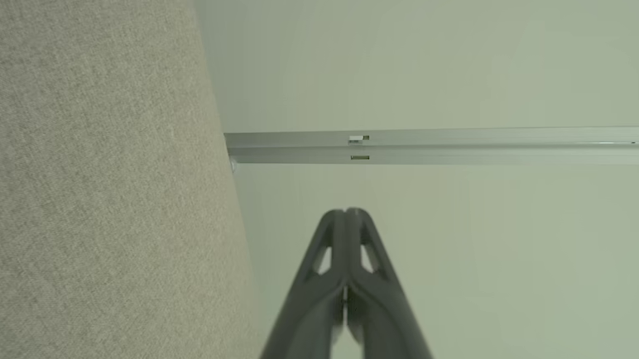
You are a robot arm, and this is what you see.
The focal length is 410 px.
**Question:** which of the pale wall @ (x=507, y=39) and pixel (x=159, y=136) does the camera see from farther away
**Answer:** I think the pale wall @ (x=507, y=39).

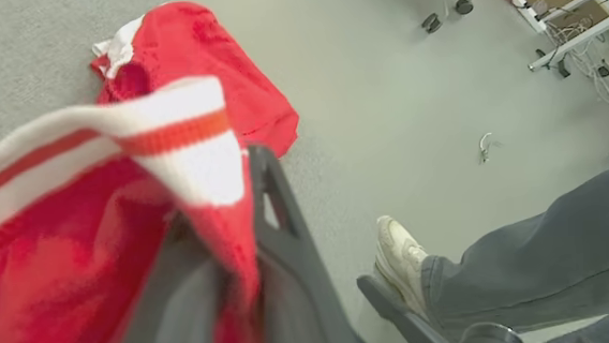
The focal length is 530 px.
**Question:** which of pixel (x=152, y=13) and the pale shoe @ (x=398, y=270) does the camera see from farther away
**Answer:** I think the pale shoe @ (x=398, y=270).

